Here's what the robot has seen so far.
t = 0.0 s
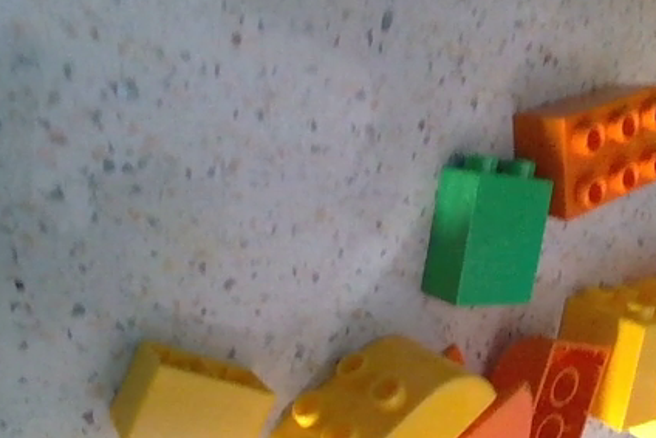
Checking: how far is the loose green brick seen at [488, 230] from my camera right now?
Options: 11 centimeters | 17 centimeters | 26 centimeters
17 centimeters
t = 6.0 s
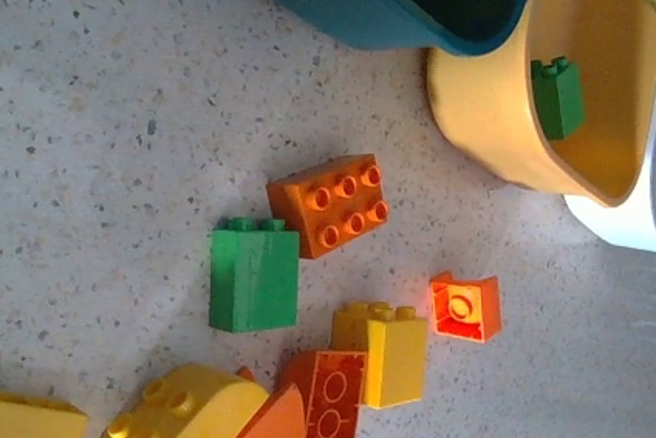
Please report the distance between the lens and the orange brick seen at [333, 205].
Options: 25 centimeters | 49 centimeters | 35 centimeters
25 centimeters
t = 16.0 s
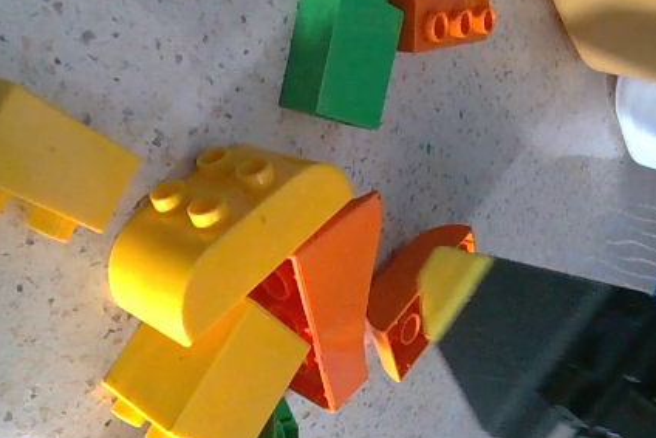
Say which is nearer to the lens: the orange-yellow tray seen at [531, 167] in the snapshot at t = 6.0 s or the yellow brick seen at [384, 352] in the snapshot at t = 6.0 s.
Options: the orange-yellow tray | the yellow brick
the yellow brick
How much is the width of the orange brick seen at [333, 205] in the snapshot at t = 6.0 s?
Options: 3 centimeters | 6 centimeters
3 centimeters
